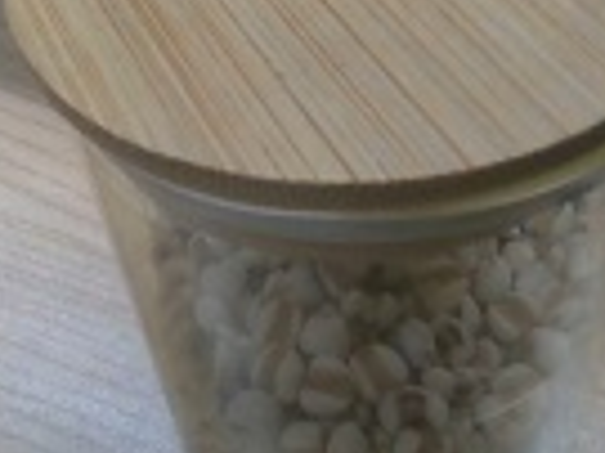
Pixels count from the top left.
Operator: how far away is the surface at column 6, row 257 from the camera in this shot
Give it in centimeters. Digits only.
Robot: 17.0
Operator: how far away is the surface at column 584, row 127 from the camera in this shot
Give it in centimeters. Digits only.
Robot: 7.8
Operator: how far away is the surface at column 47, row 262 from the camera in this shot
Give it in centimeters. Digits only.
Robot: 16.8
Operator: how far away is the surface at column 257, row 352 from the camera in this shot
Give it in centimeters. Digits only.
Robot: 9.9
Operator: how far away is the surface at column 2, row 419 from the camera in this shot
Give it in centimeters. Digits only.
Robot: 14.9
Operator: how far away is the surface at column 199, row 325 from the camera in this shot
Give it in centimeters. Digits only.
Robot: 10.1
